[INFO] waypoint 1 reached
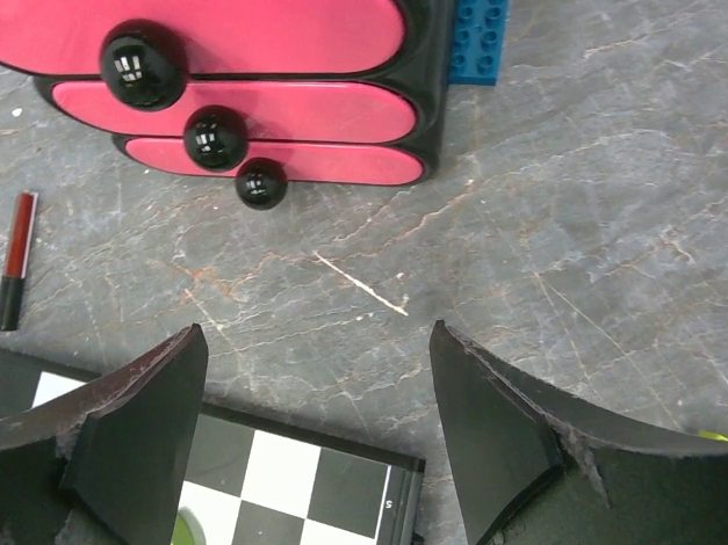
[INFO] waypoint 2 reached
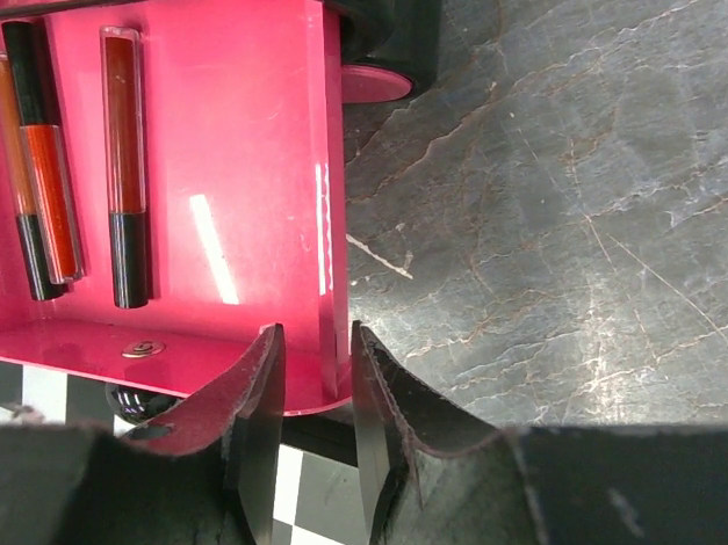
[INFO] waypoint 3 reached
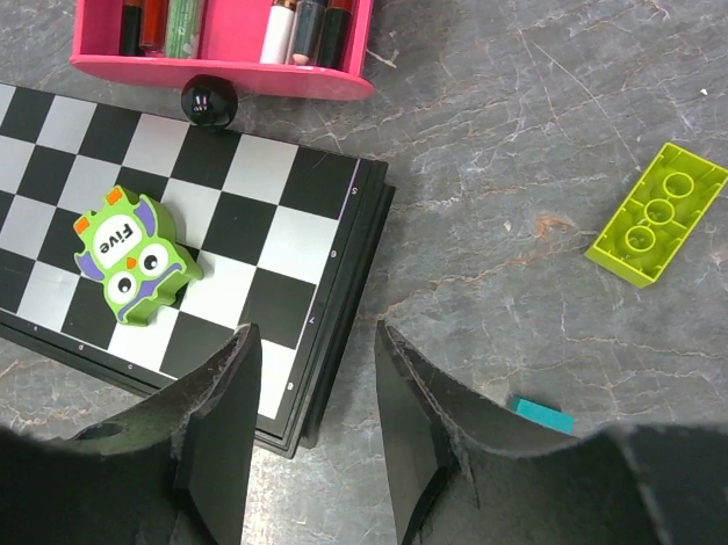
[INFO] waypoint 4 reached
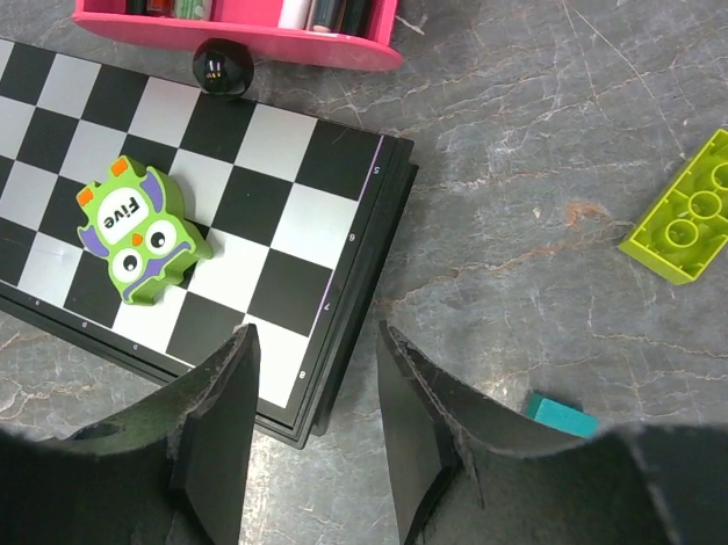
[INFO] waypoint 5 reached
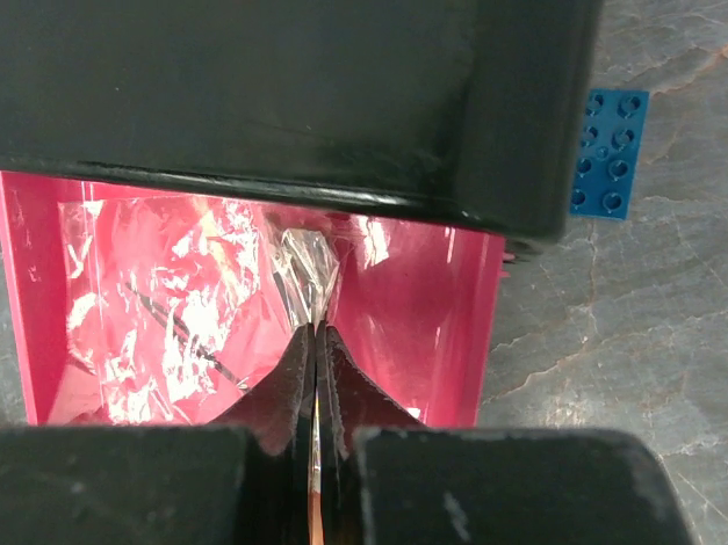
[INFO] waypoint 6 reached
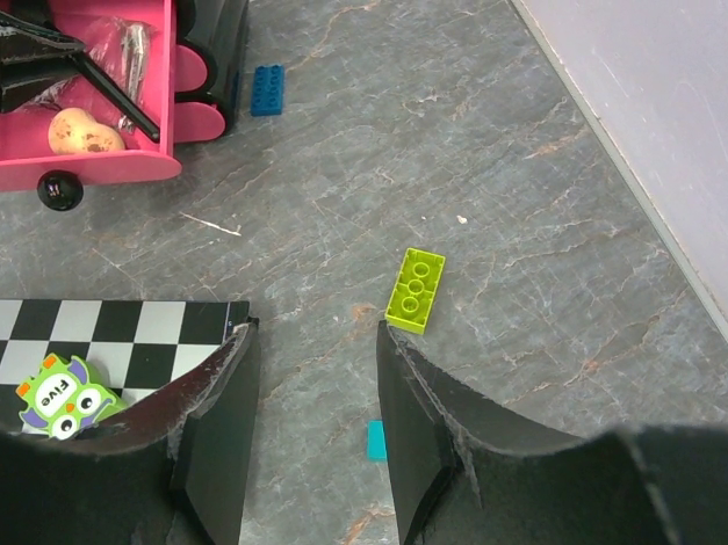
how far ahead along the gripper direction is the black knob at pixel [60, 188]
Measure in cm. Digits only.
19.5
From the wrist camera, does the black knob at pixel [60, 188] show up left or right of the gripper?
left
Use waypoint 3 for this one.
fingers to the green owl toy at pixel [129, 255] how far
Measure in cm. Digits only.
15.9
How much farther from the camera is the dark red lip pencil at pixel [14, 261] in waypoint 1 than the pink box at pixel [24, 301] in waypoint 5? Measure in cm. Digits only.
16.3
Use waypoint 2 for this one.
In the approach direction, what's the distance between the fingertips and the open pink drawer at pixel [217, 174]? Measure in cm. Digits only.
6.3
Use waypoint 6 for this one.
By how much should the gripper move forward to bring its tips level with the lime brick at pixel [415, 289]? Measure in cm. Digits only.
17.0
